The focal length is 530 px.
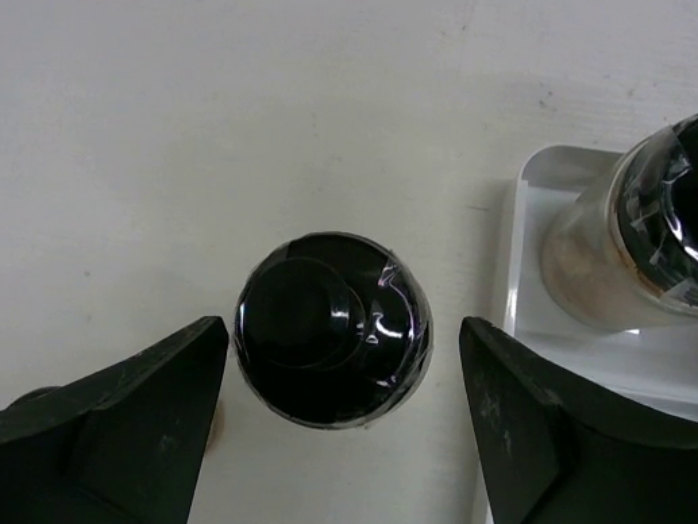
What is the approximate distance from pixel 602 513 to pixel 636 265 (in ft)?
0.387

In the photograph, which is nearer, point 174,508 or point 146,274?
point 174,508

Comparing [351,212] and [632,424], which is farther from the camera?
[351,212]

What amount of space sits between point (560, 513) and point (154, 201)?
0.255 meters

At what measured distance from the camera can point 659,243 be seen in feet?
0.487

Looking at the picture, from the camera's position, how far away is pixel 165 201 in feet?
0.923

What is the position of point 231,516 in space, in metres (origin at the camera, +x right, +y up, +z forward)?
(-0.056, -0.121, 0.247)

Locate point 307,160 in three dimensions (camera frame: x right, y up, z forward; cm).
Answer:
(-2.2, 5.3, 27.7)

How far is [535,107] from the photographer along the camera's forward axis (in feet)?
0.881

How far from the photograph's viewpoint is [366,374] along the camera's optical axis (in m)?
0.129

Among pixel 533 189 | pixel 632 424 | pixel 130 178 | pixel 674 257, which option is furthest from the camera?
pixel 130 178

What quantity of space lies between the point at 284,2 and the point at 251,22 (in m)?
0.021

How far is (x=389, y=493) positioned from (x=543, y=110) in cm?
20.4

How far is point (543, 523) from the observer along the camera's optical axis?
3.36 inches

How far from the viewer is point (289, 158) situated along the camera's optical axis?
278 mm

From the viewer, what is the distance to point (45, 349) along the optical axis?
273mm

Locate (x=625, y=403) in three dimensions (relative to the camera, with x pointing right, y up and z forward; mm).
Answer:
(45, -23, 84)

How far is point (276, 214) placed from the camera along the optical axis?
0.896ft

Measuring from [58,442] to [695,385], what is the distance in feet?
0.841

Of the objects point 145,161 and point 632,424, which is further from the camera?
point 145,161

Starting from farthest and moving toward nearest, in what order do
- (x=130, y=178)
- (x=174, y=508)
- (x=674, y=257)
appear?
(x=130, y=178) > (x=674, y=257) > (x=174, y=508)

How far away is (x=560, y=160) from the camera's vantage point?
0.752 feet

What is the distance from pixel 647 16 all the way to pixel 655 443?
11.30 inches
